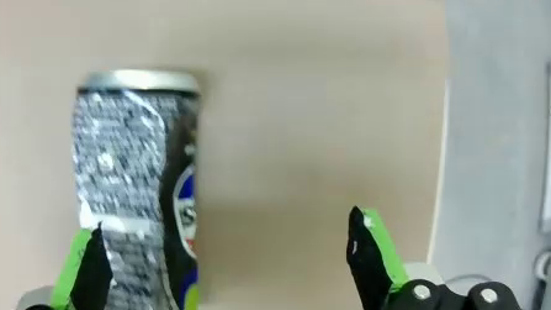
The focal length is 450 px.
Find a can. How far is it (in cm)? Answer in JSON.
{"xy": [136, 116], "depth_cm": 15.7}
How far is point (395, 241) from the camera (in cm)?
20.3
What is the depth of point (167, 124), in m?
0.159
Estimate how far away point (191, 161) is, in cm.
17.9
